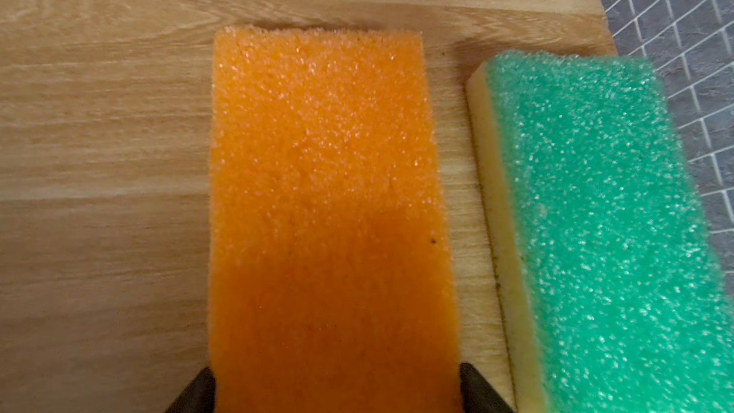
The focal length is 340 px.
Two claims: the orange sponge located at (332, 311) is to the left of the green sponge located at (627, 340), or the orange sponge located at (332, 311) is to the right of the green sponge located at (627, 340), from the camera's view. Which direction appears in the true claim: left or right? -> left
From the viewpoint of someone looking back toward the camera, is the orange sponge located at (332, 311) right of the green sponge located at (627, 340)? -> yes
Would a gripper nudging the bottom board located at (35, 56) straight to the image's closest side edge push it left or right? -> left
